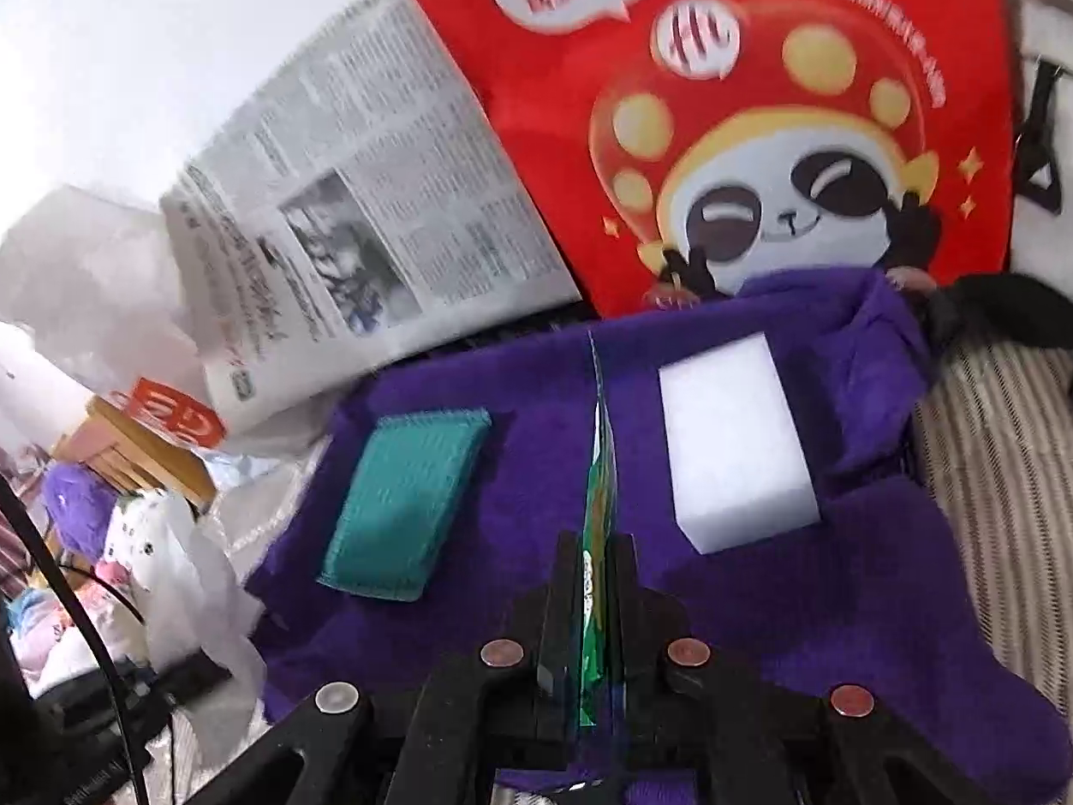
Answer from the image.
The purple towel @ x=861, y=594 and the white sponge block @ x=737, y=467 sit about 7 centimetres from each other.
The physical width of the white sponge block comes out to 5 centimetres.
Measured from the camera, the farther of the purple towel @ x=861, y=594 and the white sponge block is the white sponge block.
